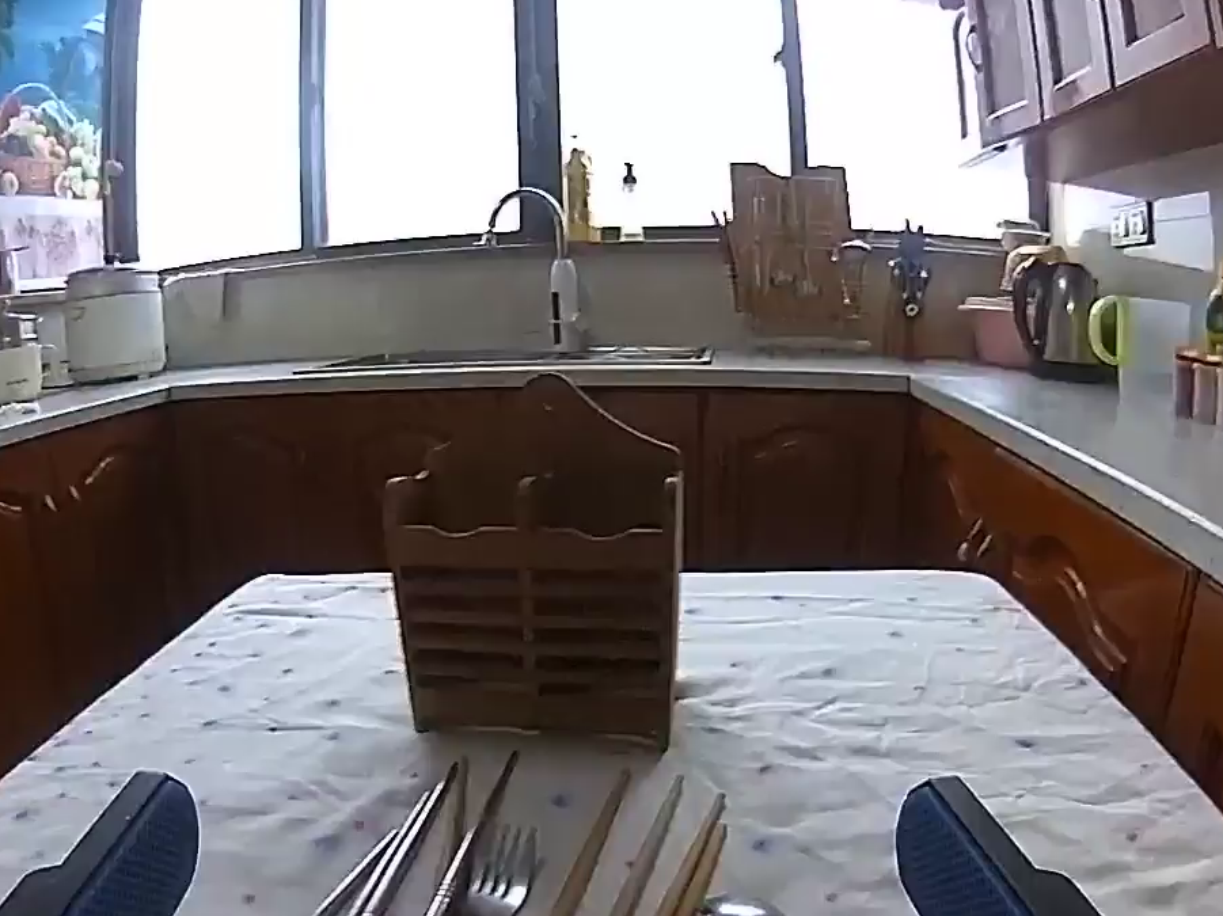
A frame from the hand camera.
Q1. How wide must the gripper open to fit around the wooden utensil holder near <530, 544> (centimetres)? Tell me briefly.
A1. Around 14.5 cm, I'd say.

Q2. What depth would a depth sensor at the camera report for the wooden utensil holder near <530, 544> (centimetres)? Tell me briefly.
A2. The depth is 40.3 cm.

